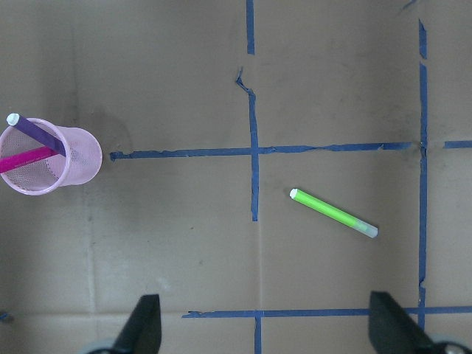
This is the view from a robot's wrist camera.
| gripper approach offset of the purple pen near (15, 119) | 23 cm |
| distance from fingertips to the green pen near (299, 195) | 33 cm |
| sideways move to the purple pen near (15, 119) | Left by 26 cm |
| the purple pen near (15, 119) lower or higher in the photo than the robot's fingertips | Higher |
